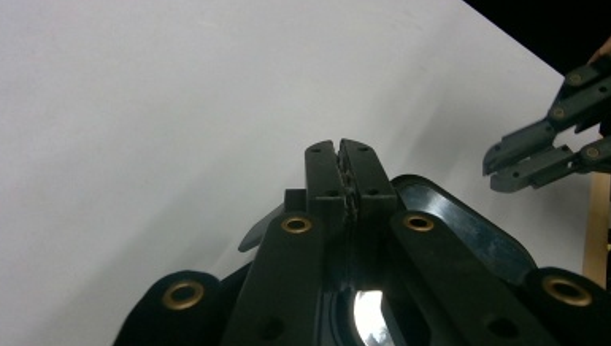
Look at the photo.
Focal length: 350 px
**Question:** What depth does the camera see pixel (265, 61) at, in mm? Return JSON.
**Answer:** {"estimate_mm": 252}

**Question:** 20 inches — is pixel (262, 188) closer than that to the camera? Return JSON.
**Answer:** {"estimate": true}

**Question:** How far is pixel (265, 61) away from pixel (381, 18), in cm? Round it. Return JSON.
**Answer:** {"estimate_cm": 14}

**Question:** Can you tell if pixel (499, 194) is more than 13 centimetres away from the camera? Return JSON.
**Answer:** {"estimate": true}

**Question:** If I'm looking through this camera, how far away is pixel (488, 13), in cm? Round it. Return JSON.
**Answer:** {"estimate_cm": 44}

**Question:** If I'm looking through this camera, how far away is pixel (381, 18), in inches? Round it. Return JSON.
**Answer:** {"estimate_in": 13}

